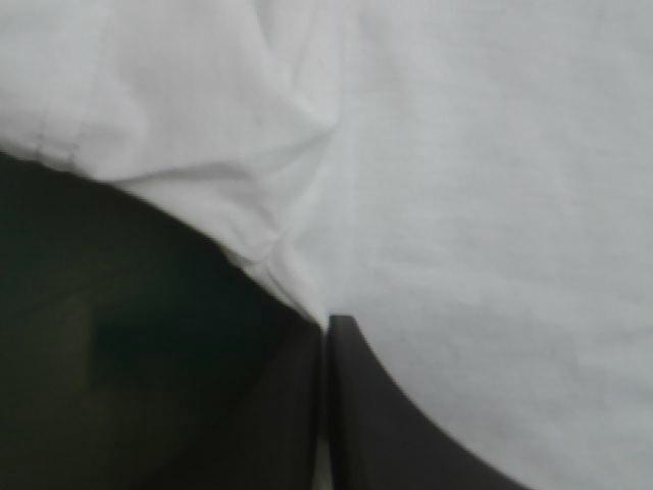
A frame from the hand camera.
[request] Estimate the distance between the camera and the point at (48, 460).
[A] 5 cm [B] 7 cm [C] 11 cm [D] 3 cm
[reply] [C]
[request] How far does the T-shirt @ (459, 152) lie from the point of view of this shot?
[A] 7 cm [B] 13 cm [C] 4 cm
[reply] [B]
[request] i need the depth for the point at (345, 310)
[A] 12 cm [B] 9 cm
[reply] [A]
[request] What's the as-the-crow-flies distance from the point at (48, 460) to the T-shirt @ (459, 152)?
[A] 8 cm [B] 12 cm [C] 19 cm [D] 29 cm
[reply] [B]
